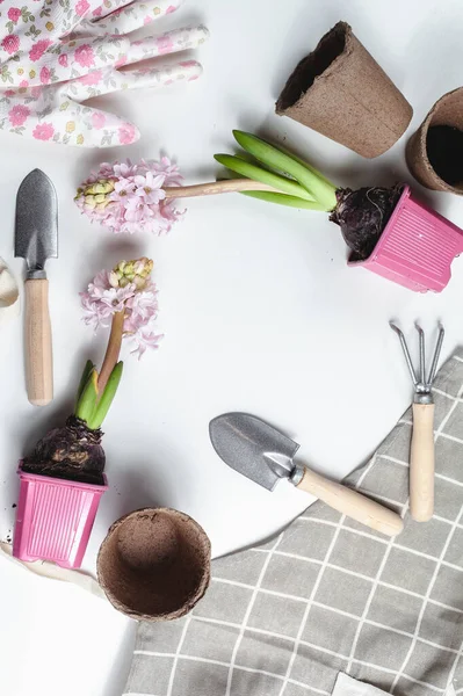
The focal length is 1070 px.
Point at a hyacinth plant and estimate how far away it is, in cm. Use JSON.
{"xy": [257, 181], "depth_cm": 94.3}
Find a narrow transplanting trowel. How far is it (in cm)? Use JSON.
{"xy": [36, 281], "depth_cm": 94.9}
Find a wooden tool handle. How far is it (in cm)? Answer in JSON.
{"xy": [38, 343], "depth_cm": 94.9}
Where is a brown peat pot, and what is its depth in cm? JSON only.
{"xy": [346, 95], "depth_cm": 89.3}
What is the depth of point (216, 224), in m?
0.98
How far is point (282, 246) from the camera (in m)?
0.98
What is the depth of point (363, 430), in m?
1.00
